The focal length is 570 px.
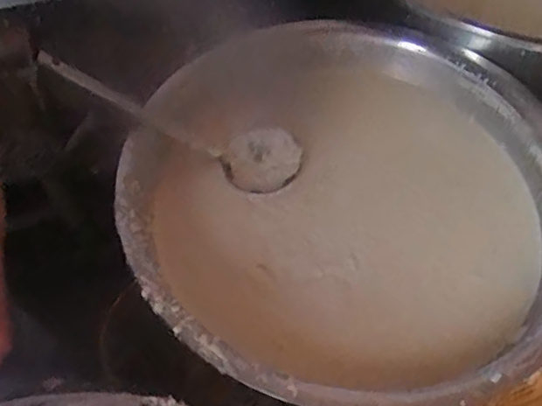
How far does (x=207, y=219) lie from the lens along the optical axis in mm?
713

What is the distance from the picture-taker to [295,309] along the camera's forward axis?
2.169ft

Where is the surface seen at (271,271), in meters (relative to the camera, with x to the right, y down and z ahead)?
(0.001, 0.082, 0.685)

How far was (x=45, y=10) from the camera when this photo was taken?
1.168m

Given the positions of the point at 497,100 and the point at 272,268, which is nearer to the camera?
the point at 272,268

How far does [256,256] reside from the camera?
69.5 centimetres

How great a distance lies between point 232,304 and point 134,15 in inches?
31.26

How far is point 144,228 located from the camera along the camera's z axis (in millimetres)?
638

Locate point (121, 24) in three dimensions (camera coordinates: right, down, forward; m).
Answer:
(-0.317, -0.378, 1.212)

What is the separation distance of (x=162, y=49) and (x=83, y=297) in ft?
1.791

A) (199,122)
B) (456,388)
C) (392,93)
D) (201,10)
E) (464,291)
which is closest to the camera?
(456,388)

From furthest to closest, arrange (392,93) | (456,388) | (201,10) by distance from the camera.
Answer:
(201,10), (392,93), (456,388)

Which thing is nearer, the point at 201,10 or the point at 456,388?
the point at 456,388

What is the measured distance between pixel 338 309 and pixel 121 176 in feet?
0.965

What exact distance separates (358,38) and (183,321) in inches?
20.09

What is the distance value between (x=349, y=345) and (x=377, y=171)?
0.275m

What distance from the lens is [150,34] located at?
121.2 cm

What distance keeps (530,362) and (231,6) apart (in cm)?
89.5

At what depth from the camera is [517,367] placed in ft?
1.808

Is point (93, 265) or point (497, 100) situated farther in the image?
point (93, 265)

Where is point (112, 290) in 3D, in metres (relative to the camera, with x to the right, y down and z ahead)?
(-0.333, 0.185, 1.205)

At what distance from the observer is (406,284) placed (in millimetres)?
693

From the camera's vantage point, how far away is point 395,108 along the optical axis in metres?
0.851
